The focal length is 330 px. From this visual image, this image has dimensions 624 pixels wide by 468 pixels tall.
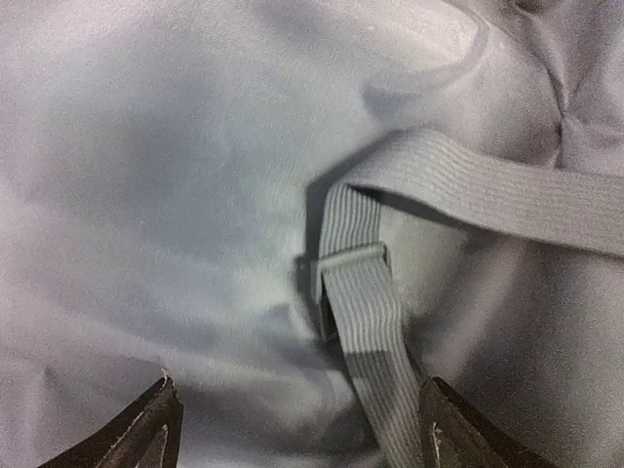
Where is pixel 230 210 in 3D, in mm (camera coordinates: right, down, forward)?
(-21, -5, 97)

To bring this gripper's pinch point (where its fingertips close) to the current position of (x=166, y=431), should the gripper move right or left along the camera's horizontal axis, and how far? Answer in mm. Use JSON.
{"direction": "left", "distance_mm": 39}

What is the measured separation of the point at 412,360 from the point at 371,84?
89 millimetres

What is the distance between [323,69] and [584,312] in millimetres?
109

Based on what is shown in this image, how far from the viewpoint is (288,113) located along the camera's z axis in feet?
0.311

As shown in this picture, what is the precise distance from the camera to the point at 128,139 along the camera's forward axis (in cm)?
9.1

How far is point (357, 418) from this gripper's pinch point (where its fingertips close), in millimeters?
30

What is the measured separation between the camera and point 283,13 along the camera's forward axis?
0.090 m

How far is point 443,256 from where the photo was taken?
0.333ft

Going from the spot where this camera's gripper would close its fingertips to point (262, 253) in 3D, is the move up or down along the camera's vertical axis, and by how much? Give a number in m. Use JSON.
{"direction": "up", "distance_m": 0.045}

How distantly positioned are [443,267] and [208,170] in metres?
0.081

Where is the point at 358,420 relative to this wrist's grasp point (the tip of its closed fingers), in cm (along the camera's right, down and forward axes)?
(2.1, 1.8, 1.3)

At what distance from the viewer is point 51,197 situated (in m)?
0.090

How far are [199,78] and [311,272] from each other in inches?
2.70

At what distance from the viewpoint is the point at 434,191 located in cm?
8.6

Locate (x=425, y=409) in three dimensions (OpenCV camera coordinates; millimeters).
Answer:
(39, 57, 88)

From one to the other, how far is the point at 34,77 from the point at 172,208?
7.6cm

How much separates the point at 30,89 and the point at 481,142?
0.159 m

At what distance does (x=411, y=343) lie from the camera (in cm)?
10.5

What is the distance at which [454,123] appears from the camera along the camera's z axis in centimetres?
9.7

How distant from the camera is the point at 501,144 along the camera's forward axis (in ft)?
0.317

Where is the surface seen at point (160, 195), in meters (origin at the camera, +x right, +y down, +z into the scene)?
(-0.043, -0.010, 0.094)
